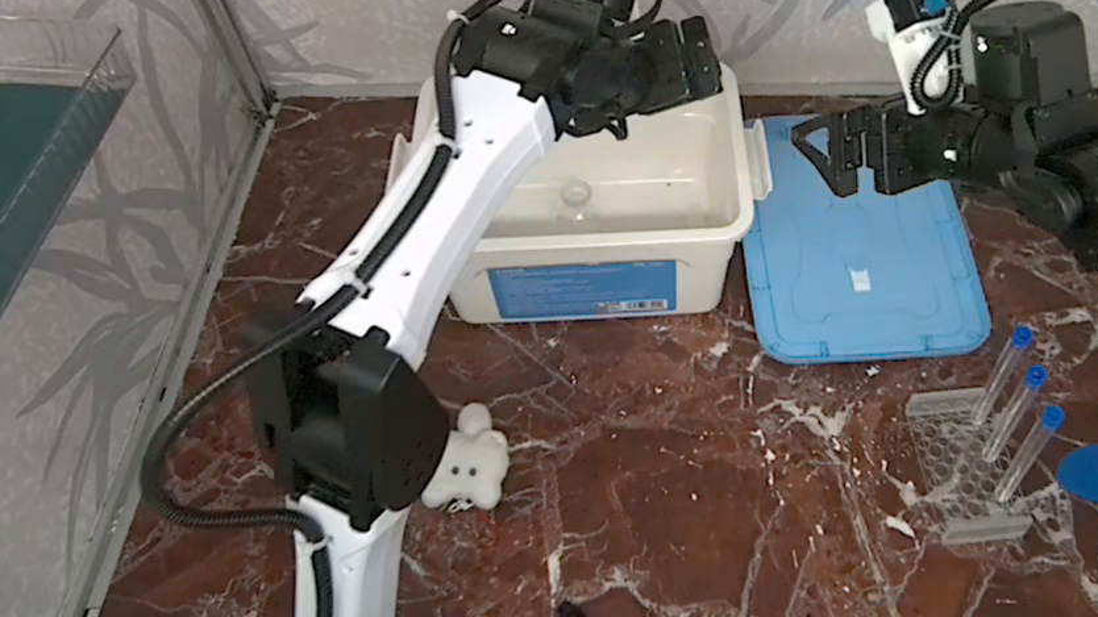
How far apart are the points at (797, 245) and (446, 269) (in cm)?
58.7
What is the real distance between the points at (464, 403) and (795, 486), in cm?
33.2
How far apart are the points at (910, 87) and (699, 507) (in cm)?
45.2
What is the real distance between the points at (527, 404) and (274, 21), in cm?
58.2
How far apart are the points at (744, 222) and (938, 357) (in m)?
0.27
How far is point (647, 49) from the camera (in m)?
0.77
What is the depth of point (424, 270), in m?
0.54
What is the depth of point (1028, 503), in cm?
90.1
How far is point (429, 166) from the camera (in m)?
0.55
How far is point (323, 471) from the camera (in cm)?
54.7
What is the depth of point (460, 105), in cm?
58.5
